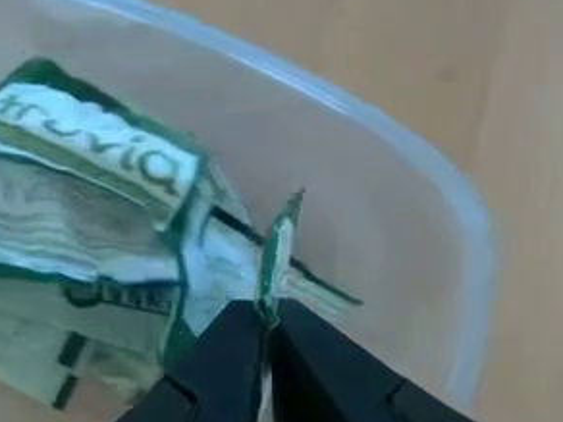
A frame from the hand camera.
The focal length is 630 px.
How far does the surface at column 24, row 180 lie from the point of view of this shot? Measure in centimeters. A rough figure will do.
Maybe 13cm.
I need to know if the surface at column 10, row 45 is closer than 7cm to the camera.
No
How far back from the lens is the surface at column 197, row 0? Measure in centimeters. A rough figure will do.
Around 16cm.
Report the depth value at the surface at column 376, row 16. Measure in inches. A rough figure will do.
7in, roughly.
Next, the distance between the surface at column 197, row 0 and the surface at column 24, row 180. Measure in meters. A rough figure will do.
Around 0.07m.
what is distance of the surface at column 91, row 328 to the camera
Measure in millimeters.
It's 135mm away.
